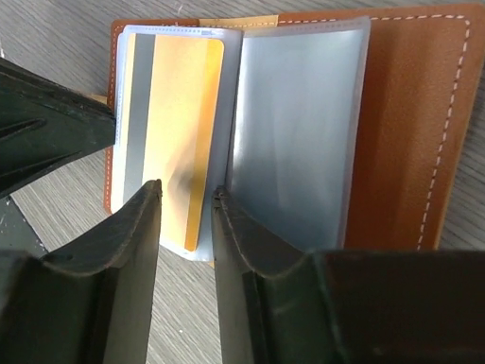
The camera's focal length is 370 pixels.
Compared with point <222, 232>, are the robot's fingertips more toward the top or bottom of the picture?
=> top
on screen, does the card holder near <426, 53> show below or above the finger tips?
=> above
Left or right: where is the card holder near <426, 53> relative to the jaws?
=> right
